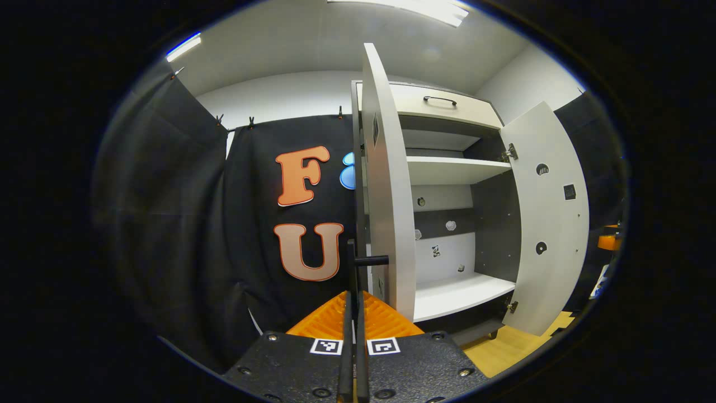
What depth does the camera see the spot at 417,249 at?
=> I'd estimate 25.7 in.
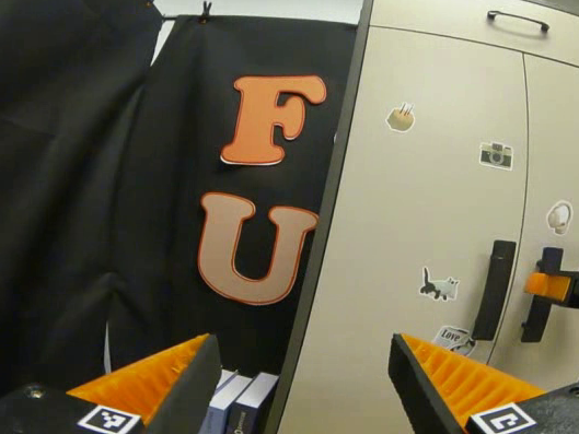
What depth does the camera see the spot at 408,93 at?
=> I'd estimate 16.7 in.
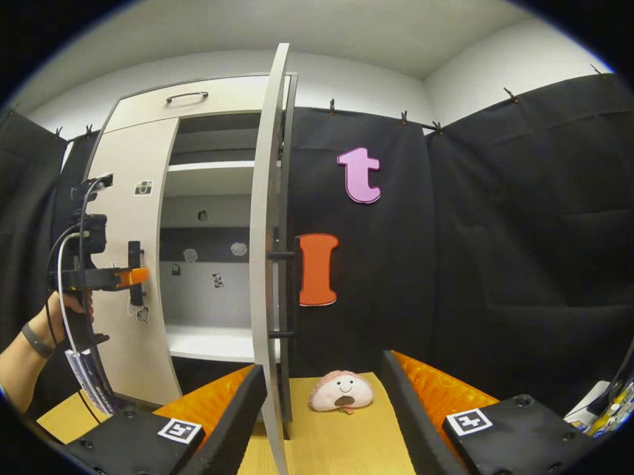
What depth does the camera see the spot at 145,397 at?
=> I'd estimate 16.6 in.
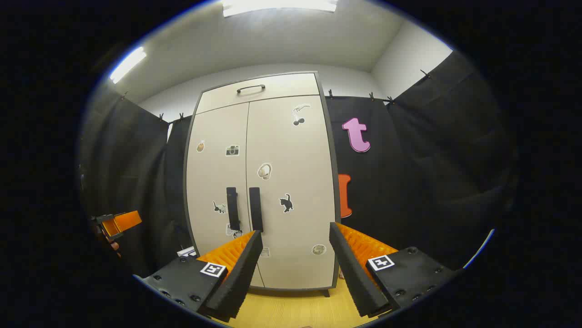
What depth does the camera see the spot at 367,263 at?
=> I'd estimate 2.7 in.
